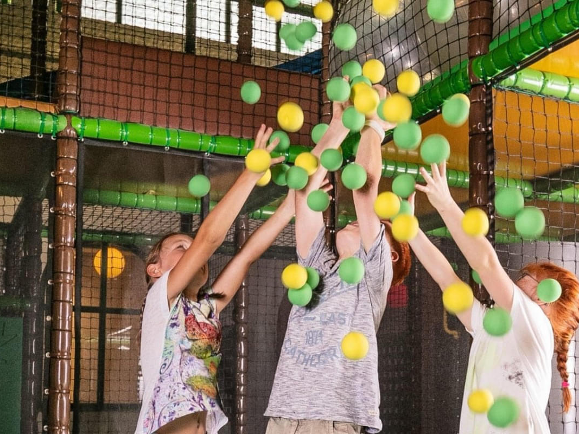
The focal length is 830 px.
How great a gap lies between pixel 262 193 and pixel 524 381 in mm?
1791

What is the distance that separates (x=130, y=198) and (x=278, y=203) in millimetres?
728

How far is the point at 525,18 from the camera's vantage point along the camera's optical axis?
2733mm

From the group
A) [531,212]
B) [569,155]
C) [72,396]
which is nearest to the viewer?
[531,212]

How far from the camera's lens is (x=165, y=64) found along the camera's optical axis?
3.67m

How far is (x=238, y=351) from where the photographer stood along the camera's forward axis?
359cm

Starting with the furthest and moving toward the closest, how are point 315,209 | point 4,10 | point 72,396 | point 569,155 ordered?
point 4,10
point 569,155
point 72,396
point 315,209

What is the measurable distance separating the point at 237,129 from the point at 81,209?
80 cm

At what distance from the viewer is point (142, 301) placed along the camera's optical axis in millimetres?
3459

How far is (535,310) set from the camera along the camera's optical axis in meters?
2.28

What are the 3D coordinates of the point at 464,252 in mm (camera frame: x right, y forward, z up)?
(462, 2259, -94)

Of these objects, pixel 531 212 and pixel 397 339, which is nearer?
pixel 531 212

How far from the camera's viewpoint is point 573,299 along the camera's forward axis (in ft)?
7.95

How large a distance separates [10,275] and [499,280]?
193 cm

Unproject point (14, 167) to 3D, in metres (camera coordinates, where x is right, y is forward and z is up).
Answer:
(-1.11, 3.27, 0.20)

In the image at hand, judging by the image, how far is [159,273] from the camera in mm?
2965

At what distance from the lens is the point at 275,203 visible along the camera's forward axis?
386 cm

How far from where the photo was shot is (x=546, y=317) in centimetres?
232

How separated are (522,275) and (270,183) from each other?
4.91 feet

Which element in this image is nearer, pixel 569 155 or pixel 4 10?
pixel 569 155

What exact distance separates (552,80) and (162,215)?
1633 mm

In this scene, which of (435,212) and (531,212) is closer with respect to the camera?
(531,212)

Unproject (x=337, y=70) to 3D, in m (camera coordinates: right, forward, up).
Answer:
(0.20, 3.61, 0.63)
